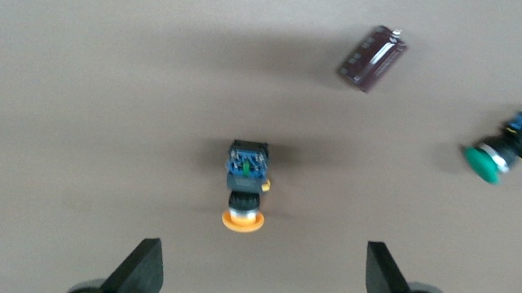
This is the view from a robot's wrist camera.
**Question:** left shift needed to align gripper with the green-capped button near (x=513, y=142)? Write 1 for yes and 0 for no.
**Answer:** 0

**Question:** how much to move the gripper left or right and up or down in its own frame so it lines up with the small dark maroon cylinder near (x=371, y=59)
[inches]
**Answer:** Move the gripper 3.0 inches to the right and 3.8 inches up.

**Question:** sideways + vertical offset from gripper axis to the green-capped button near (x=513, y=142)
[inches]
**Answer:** In the gripper frame, pointing the fingers straight at the green-capped button near (x=513, y=142) calls for a shift of 8.2 inches to the right and 1.0 inches up.

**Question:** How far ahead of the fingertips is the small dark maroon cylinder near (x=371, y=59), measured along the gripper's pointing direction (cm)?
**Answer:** Around 12.8 centimeters forward.

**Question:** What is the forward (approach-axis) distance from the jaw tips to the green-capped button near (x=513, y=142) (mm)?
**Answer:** 142 millimeters ahead.

